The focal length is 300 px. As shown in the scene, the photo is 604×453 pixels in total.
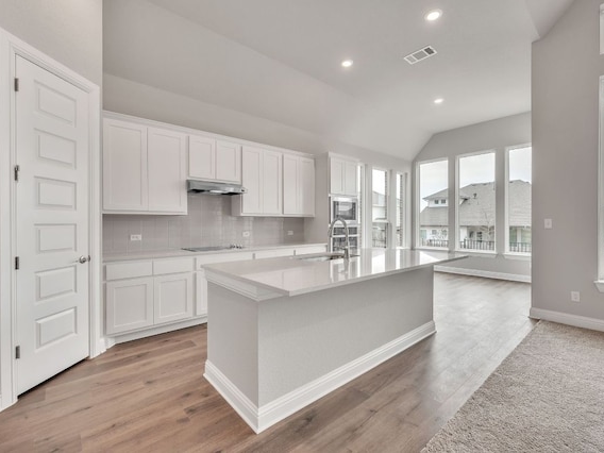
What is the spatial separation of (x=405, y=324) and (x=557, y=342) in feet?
5.17

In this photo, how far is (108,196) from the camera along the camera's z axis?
127 inches

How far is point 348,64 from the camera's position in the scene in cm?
397

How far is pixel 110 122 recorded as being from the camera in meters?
3.19

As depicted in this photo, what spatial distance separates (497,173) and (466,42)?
3.63m

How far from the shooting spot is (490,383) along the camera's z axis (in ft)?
7.17

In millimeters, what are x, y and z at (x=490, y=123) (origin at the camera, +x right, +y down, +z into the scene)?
(4092, -2220, 6268)

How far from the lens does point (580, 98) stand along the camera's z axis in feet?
10.9

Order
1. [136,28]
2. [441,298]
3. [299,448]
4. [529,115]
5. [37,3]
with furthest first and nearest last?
[529,115]
[441,298]
[136,28]
[37,3]
[299,448]

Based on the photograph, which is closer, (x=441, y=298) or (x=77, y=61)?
(x=77, y=61)

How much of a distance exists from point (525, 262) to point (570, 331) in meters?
3.02

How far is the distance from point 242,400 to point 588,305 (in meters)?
3.92

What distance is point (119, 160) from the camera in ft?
10.7

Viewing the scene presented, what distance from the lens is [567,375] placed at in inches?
89.1

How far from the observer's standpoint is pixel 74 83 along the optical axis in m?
2.57

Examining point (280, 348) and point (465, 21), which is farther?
point (465, 21)

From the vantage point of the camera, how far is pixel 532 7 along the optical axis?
3.14 metres

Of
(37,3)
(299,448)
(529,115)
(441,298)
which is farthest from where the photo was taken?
(529,115)

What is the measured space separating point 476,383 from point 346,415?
1105 millimetres

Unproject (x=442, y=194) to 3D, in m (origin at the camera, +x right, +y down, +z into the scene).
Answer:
(3.47, -0.80, 7.15)

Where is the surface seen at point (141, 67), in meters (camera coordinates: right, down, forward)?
(-1.78, -1.78, 3.36)

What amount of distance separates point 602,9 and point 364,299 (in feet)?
13.7
